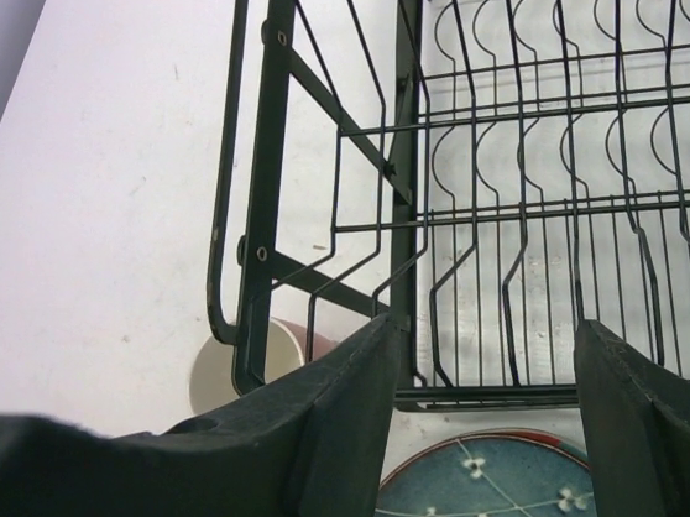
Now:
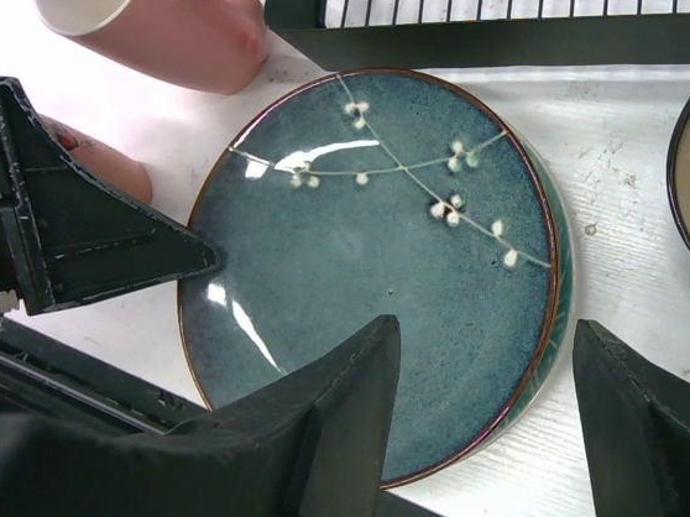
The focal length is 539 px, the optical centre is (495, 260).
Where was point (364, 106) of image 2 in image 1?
[480, 461]
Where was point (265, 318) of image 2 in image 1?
out of view
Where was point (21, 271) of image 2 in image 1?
moved
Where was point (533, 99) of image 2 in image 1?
hidden
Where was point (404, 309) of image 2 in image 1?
out of view
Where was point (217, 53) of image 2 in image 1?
hidden
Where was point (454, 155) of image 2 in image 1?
[563, 498]
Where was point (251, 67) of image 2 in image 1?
hidden
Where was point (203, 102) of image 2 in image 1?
hidden
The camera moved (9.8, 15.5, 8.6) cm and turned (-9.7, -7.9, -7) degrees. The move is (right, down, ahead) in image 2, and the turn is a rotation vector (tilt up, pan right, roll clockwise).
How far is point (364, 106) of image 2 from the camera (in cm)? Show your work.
Match in image 1: (480, 461)
Lens distortion: small
Corrected for the turn = (480, 461) rotated by (9.7, 7.9, 7) degrees = (536, 364)
Parallax in y = 364 − 106 = 258 px
Pixels from centre = 364 − 260 = 104 px
Depth = (focal length × move down − pixels from centre × move ahead) / parallax = (539 × 15.5 − 104 × 8.6) / 258 = (8354.5 − 894.4) / 258 = 7460.1 / 258 = 28.9 cm
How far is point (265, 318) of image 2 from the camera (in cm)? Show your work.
Match in image 1: out of view, so can't triangulate
Estimated depth ≈ 29.8 cm
